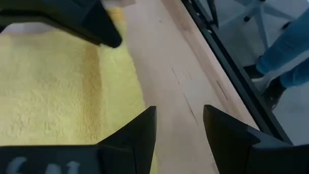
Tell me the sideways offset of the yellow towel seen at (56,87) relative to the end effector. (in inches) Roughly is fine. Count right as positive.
-5
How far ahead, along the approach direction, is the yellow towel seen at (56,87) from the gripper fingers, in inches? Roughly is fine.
2
